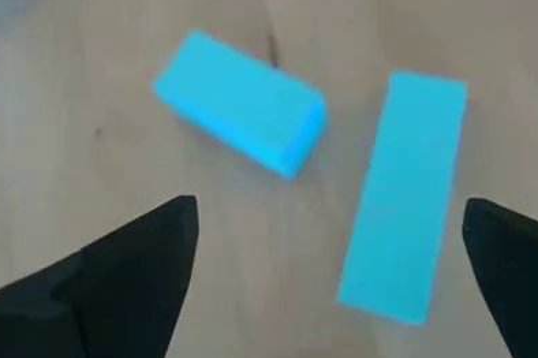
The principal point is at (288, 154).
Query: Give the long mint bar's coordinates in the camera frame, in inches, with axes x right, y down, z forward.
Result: 1.8, 0.7, 6.5
